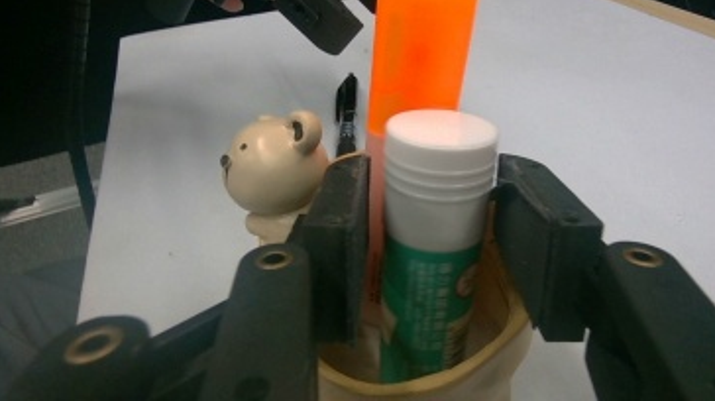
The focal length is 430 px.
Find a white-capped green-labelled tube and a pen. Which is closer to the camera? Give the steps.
White-capped green-labelled tube: at (440, 142), depth ~ 7.9 cm
Pen: at (346, 93), depth ~ 30.8 cm
Comparison: 7.9 < 30.8
Closer: white-capped green-labelled tube
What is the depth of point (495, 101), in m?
0.308
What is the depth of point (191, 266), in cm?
20.1
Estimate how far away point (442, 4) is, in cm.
9.8
